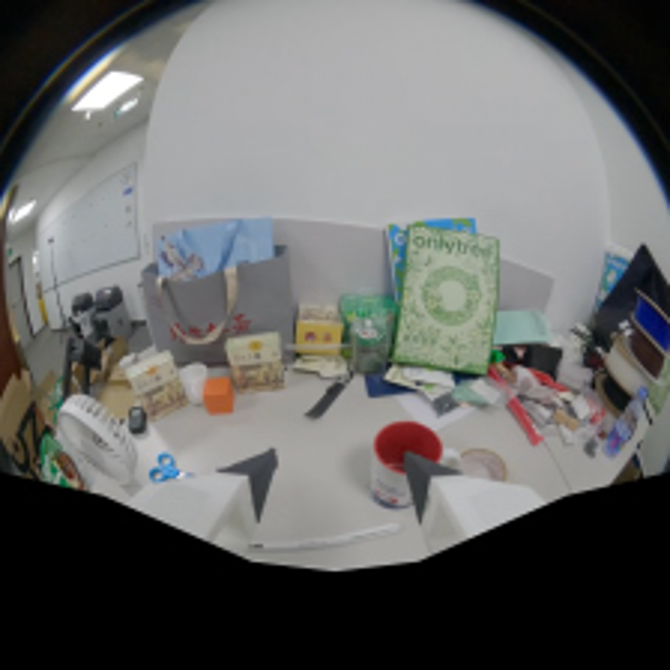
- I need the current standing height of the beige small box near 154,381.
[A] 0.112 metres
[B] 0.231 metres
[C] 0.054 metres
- A
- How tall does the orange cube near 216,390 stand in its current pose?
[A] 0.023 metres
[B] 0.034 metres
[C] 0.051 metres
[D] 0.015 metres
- C
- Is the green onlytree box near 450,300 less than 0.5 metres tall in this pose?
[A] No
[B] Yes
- B
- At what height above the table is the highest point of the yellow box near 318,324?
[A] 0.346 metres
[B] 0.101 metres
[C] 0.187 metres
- B
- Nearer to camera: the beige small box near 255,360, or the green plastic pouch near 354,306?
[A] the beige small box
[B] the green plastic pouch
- A
